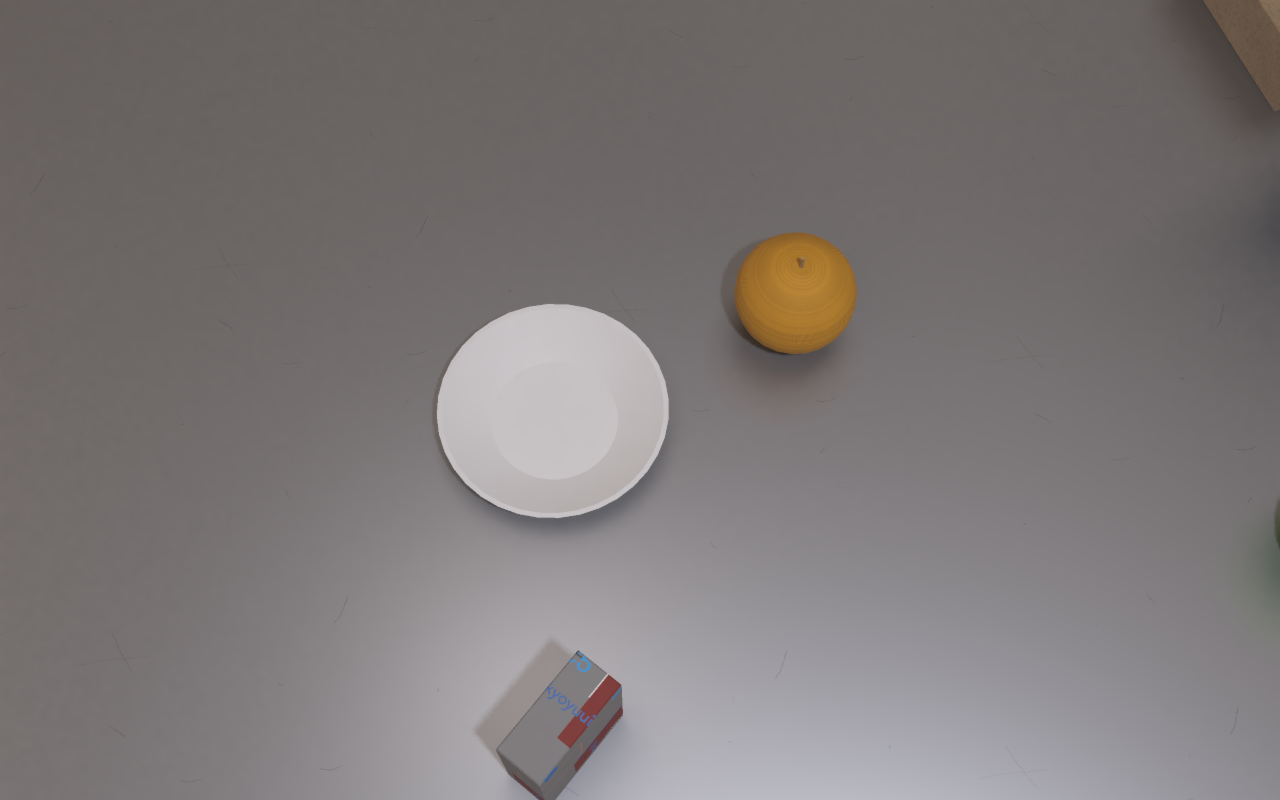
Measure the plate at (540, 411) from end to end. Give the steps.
True size: about 14.1 cm
Opposite edges: (437, 411), (668, 411)
Size in pixels = 668 - 437 = 231 px
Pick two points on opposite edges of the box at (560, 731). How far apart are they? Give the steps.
True size: about 7.2 cm
Opposite edges: (519, 782), (608, 674)
Size in pixels = sqrt((608 - 519)^2 + (782 - 674)^2) = 140 px
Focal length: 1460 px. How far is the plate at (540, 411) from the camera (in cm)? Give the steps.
Distance = focal length * true size / size in pixels = 1460 * 14.1 / 231 = 89.1 cm
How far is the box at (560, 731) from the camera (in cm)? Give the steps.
Distance = focal length * true size / size in pixels = 1460 * 7.2 / 140 = 75.1 cm
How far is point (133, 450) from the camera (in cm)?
90.1
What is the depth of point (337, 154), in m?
0.985
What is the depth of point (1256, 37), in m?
0.991
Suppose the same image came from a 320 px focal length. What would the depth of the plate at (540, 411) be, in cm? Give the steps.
Distance = focal length * true size / size in pixels = 320 * 14.1 / 231 = 19.5 cm
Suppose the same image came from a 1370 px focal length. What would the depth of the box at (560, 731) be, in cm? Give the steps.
Distance = focal length * true size / size in pixels = 1370 * 7.2 / 140 = 70.5 cm
